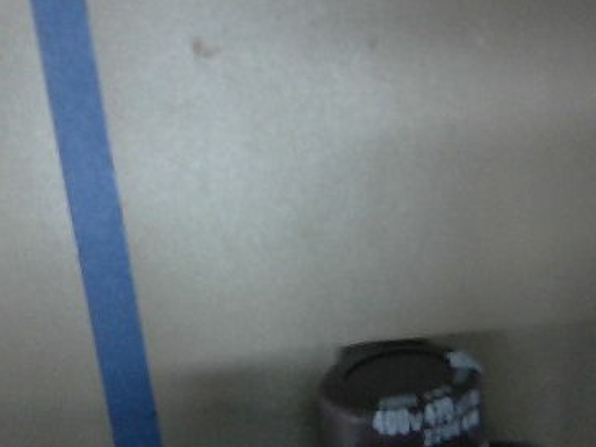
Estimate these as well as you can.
Prompt: More than 0.2 m between the camera and pixel x=126, y=223? Yes or no?
Response: No.

Prompt: More than 0.06 m between the camera and pixel x=362, y=151? Yes or no?
Response: Yes.

Prompt: More than 0.06 m between the camera and pixel x=387, y=354? Yes or no?
Response: Yes.

Prompt: More than 0.3 m between the camera and pixel x=67, y=221? Yes or no?
Response: No.

Prompt: More than 0.3 m between the camera and pixel x=200, y=413? Yes or no?
Response: No.

Prompt: More than 0.25 m between the camera and pixel x=356, y=393? Yes or no?
Response: No.

Prompt: How far back from the lens is pixel x=74, y=177 in m? Tell me briefly.
Response: Pixel x=74, y=177 has a depth from the camera of 0.151 m.

Prompt: Judging from the image, how far is pixel x=126, y=223 from pixel x=74, y=177 in m? Tell me briefly.
Response: Pixel x=74, y=177 lies at a distance from pixel x=126, y=223 of about 0.013 m.

